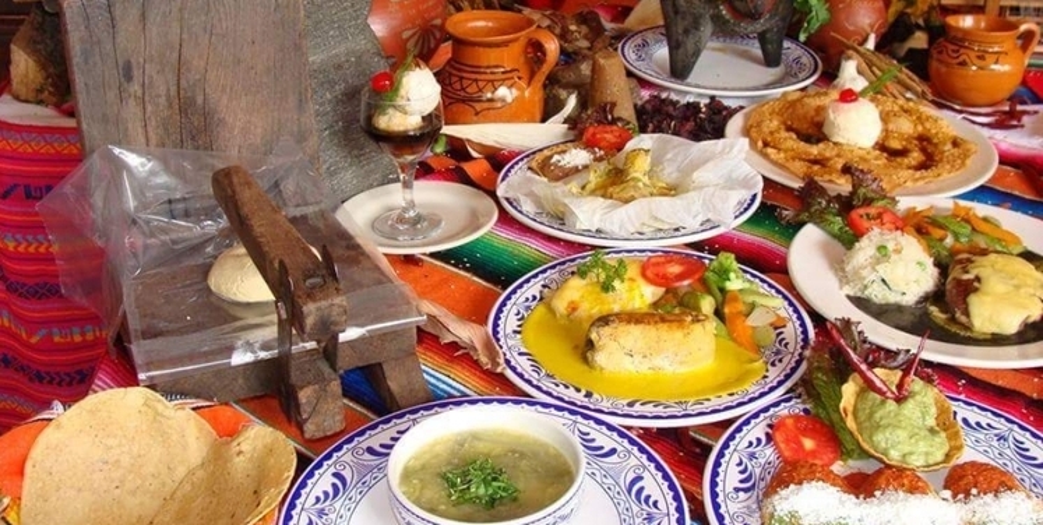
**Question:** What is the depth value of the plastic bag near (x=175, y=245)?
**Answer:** 4.7 feet

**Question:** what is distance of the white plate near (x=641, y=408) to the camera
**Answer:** 4.2 feet

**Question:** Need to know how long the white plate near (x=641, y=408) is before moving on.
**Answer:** 0.8 feet

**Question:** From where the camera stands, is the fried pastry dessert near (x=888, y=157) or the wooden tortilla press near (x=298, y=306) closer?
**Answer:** the wooden tortilla press

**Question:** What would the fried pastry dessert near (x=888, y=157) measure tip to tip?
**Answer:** 0.8 feet

